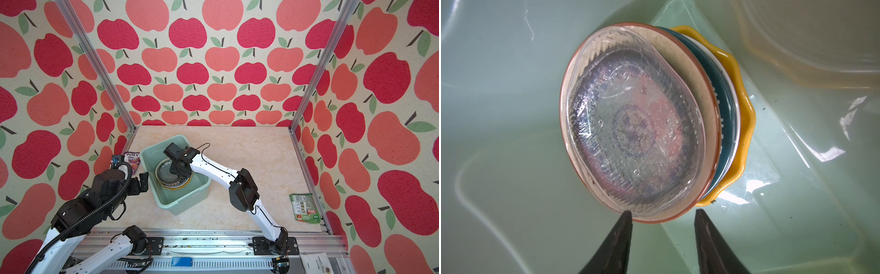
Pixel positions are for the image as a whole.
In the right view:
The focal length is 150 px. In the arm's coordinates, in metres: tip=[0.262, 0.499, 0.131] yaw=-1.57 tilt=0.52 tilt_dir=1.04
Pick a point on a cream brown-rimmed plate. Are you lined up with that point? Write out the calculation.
Cream brown-rimmed plate: pixel (707, 142)
Where the gripper would land: (687, 176)
Gap right in the image ≈ 0.017 m
Gap up in the image ≈ 0.034 m
Image right, in the arm's axes = (cos(yaw), sin(yaw)) = (cos(-1.57), sin(-1.57)) = (0.001, -1.000)
Image up, in the arm's axes = (-sin(yaw), cos(yaw)) = (1.000, 0.001)
Move = gap right × image right + gap up × image up = 0.017 × (0.001, -1.000) + 0.034 × (1.000, 0.001) = (0.034, -0.017) m
New position = tip + move = (0.262, 0.499) + (0.034, -0.017) = (0.296, 0.482) m
Length of the move = √(0.034² + (-0.017)²) = 0.038 m
Lined up (within 0.02 m)? 0.038 ≥ 0.02, so no
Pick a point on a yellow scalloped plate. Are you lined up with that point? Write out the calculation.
Yellow scalloped plate: pixel (747, 132)
Where the gripper would land: (687, 176)
Gap right in the image ≈ 0.047 m
Gap up in the image ≈ 0.038 m
Image right, in the arm's axes = (cos(yaw), sin(yaw)) = (cos(-1.57), sin(-1.57)) = (0.001, -1.000)
Image up, in the arm's axes = (-sin(yaw), cos(yaw)) = (1.000, 0.001)
Move = gap right × image right + gap up × image up = 0.047 × (0.001, -1.000) + 0.038 × (1.000, 0.001) = (0.038, -0.047) m
New position = tip + move = (0.262, 0.499) + (0.038, -0.047) = (0.300, 0.452) m
Length of the move = √(0.038² + (-0.047)²) = 0.060 m
Lined up (within 0.02 m)? 0.060 ≥ 0.02, so no
